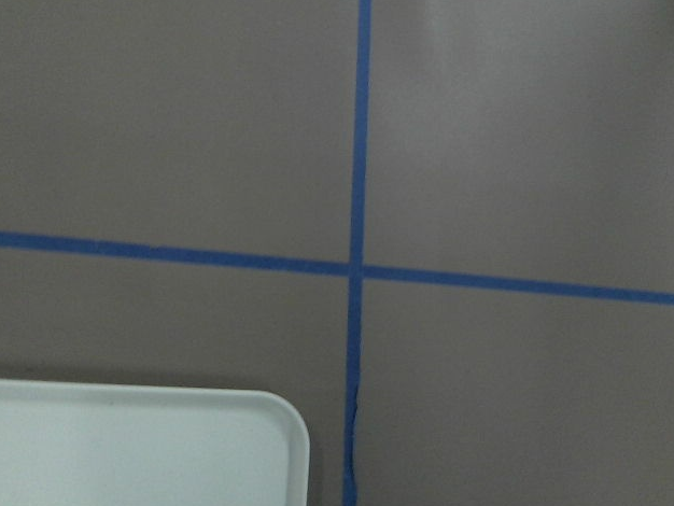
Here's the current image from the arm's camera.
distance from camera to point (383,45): 37.0 centimetres
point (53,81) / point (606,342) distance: 42.2 centimetres
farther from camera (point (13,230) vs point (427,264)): Point (427,264)
